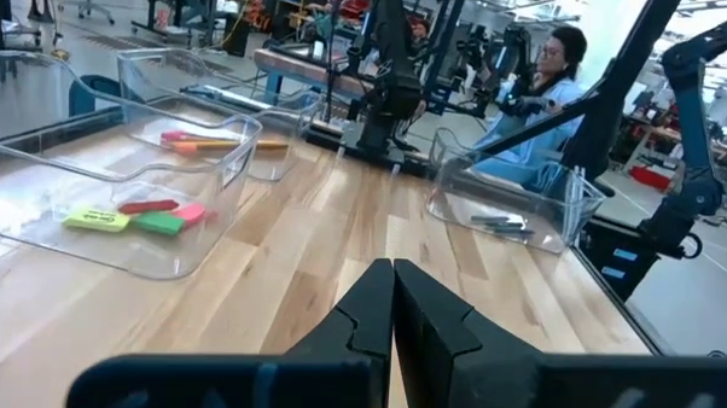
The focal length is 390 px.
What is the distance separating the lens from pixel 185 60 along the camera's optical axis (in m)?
0.70

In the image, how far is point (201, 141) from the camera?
0.57m

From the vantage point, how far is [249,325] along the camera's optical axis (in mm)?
305

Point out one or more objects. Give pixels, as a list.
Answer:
- person (562, 63)

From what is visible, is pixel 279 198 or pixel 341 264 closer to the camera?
pixel 341 264

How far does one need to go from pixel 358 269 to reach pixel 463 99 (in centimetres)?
192.7

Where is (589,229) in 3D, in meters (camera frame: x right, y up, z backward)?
(0.447, -0.051, -0.767)

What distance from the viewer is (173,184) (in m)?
0.47

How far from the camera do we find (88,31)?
14.496 ft

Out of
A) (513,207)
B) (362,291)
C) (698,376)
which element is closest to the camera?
(698,376)

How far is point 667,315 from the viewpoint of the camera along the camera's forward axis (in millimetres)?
2550

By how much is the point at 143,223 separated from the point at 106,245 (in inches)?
1.41

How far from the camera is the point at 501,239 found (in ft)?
1.97

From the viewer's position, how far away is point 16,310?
0.26m

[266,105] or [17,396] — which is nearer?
[17,396]

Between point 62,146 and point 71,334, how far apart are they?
1.027 ft

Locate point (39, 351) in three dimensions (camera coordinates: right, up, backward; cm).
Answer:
(-20.0, -9.1, -23.7)

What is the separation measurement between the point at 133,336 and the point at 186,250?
109 mm
